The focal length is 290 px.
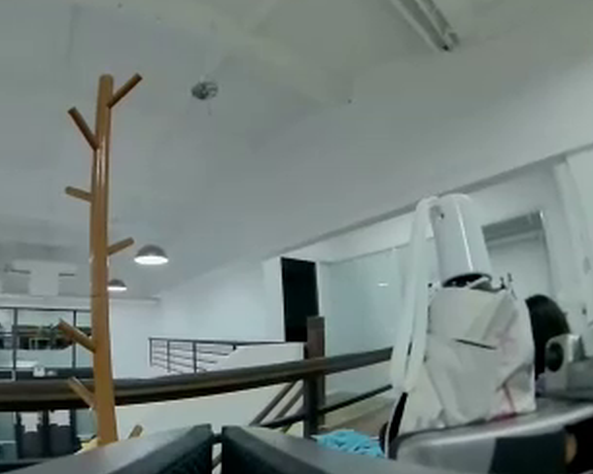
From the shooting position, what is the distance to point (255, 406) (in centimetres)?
253.3

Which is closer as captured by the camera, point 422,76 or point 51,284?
point 422,76

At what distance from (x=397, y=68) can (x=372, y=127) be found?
2.243 feet

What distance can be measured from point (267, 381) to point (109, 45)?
295.8cm

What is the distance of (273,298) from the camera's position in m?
4.452

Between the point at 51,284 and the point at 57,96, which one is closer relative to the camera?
the point at 57,96

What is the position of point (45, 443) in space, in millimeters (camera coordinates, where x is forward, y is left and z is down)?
(3858, 5260, 4519)

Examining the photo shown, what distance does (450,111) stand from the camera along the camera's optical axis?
2783 mm

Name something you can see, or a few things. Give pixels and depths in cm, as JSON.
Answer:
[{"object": "white tote bag", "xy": [461, 333], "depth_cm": 15.1}]

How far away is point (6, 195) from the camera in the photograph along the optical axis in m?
3.046

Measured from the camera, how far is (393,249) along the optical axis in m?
4.891

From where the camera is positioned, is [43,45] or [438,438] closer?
[438,438]

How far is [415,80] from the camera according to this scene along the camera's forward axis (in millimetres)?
2969

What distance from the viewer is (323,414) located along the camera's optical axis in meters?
1.217

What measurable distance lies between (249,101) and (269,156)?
3.148ft

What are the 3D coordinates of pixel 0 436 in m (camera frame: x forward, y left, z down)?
(3.369, 6.273, 4.336)

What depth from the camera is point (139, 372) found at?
5.237 metres

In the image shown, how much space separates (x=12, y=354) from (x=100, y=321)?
715.6 centimetres
